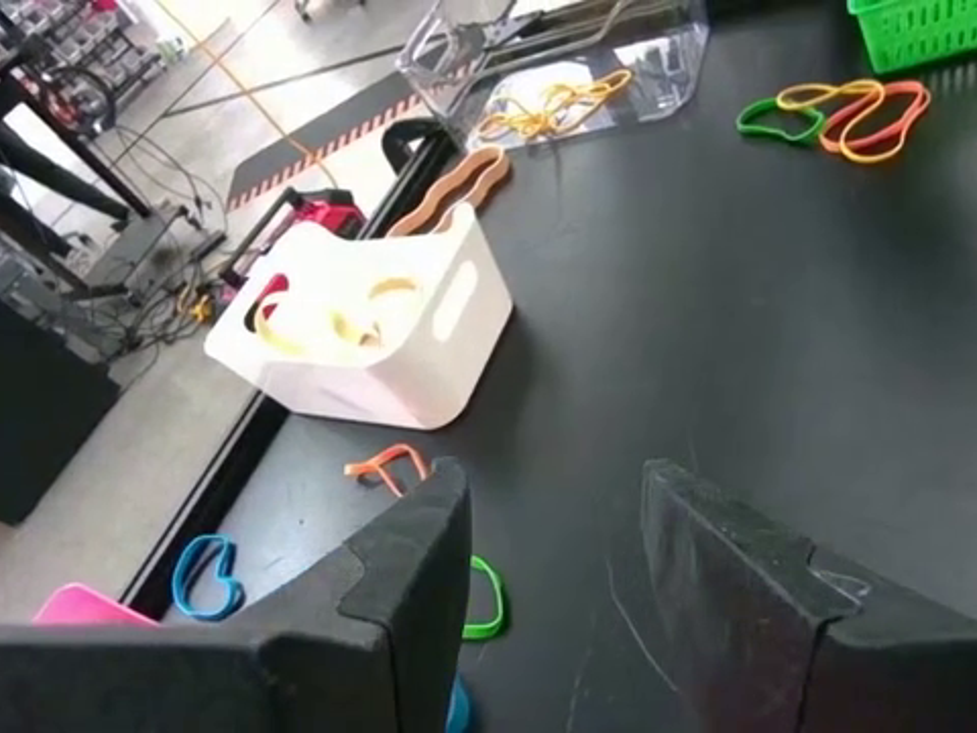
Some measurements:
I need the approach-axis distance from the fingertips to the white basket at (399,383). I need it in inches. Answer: Approximately 10.7 in
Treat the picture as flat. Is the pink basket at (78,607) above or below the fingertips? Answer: Below
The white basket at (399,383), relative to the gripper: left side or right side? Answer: Left
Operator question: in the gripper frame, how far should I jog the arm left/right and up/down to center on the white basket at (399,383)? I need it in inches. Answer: Left by 2.7 in, down by 3.4 in
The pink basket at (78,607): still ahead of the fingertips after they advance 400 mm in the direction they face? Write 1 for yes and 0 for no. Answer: 0
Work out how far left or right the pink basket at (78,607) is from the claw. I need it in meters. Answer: Left by 0.260 m
